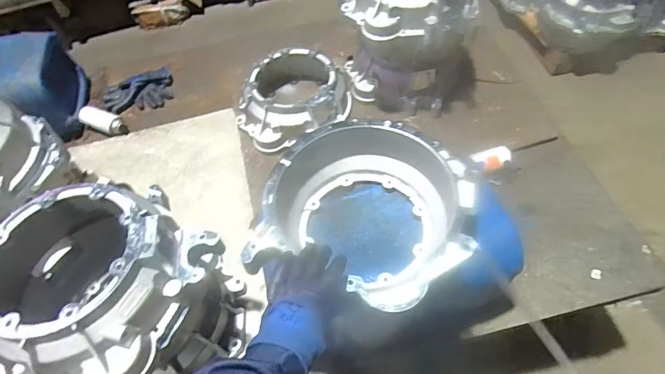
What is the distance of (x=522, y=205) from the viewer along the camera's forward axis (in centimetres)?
101.6

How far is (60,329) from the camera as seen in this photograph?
55.2 centimetres

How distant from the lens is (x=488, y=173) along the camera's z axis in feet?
3.371

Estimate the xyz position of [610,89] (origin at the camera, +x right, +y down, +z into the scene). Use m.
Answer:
(1.198, -0.421, 1.811)

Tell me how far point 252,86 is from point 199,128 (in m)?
0.229

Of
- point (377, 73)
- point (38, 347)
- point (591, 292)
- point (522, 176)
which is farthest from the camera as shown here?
point (377, 73)

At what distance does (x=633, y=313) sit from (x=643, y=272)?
0.478 meters

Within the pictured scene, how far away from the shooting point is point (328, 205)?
79.3 centimetres

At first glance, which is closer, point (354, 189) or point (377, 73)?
point (354, 189)

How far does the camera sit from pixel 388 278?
697 millimetres

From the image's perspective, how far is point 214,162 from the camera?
3.843 feet

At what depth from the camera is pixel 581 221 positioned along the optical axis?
3.282ft

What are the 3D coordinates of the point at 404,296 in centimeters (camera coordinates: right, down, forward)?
(10.1, 15.3, 59.0)

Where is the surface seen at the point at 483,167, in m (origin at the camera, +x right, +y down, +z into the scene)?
(0.367, -0.047, 1.019)

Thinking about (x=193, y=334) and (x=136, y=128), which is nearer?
(x=193, y=334)

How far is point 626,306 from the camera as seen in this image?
127.0 centimetres

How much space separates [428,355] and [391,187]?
0.651 m

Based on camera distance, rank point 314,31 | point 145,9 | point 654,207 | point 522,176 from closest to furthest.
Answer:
point 522,176 < point 314,31 < point 654,207 < point 145,9

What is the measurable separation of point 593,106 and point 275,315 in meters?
1.901

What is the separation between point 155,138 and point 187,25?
1200 millimetres

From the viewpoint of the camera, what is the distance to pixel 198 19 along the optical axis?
2170mm

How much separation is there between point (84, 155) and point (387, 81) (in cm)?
87.8

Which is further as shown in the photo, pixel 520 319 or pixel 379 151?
pixel 520 319
